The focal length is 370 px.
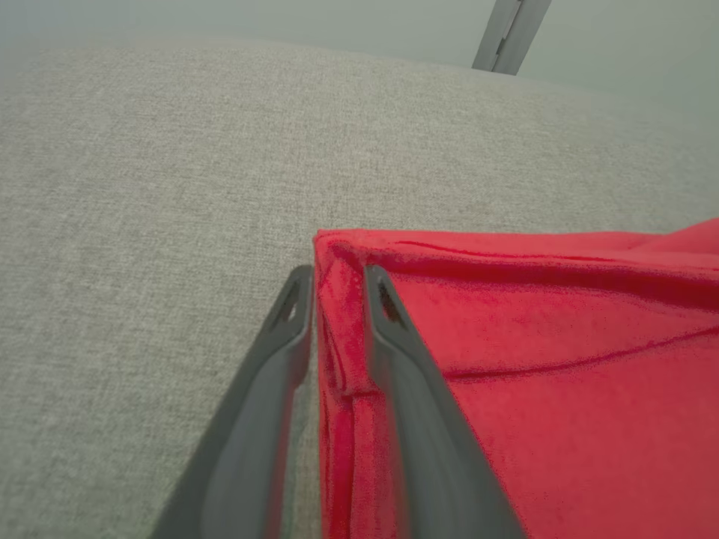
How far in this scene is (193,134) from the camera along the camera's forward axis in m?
0.180

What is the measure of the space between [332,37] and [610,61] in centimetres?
44.1

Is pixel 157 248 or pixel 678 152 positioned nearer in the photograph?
pixel 157 248

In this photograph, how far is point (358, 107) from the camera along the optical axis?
0.724ft

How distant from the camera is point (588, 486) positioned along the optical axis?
0.104 m

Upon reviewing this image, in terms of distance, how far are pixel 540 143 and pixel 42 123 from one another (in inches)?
11.04

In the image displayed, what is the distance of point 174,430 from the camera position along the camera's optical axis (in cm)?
9.9

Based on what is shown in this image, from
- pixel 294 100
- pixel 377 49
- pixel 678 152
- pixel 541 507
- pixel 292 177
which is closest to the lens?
pixel 541 507

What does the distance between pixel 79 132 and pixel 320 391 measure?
0.180m

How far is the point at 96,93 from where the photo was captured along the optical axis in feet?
0.640

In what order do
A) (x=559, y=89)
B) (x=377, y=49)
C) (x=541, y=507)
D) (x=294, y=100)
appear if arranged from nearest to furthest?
(x=541, y=507) → (x=294, y=100) → (x=559, y=89) → (x=377, y=49)

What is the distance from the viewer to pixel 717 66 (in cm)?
59.2

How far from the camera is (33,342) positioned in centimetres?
10.5

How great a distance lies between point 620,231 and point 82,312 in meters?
0.228

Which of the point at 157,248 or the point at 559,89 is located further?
the point at 559,89

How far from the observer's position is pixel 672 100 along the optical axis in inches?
24.96

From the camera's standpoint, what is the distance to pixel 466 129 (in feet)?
0.729

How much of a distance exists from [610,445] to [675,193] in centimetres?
17.5

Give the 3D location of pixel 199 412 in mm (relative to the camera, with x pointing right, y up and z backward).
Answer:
(-46, -41, -103)

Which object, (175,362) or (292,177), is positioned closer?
(175,362)

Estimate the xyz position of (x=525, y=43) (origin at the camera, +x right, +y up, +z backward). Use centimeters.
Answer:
(25.8, 35.0, -56.6)

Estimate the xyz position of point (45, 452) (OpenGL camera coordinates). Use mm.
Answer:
(-84, -50, -90)

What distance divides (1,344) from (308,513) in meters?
0.107
